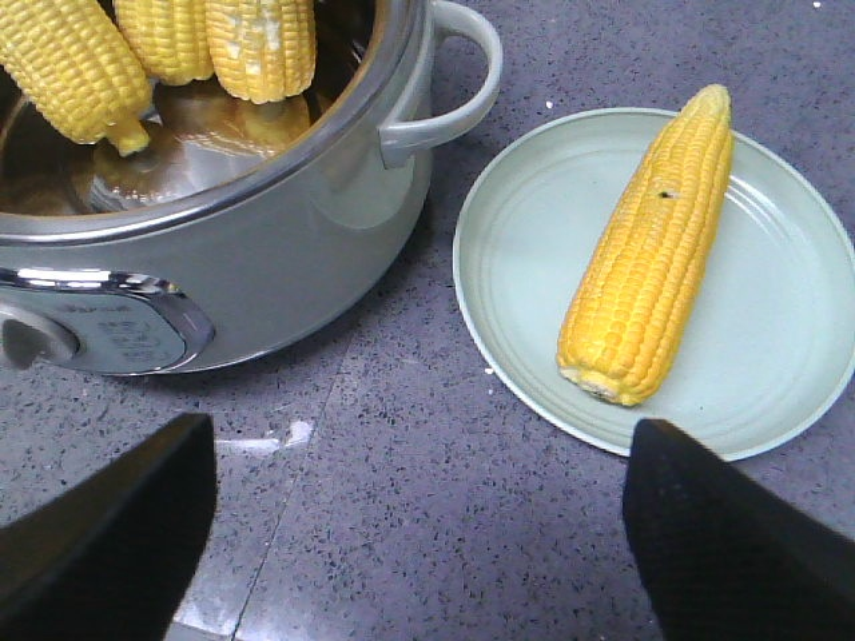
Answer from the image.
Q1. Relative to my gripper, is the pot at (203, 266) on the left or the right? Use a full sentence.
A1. Relative to the gripper, the pot at (203, 266) is on the left.

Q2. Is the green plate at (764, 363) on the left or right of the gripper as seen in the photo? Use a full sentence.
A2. Relative to the end effector, the green plate at (764, 363) falls on the right.

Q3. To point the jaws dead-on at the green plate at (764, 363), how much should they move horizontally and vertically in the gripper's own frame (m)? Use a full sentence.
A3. The sideways and vertical offset from the gripper's axis to the green plate at (764, 363) is 0.162 m right and 0.073 m down.

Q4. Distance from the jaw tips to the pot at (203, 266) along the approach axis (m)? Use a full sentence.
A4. Looking down the gripper's axis, the fingertips are behind the pot at (203, 266) by 0.125 m.

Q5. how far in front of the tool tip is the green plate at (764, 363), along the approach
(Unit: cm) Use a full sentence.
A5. In the gripper's forward direction, the gap from the tips to the green plate at (764, 363) measures 18.5 cm.

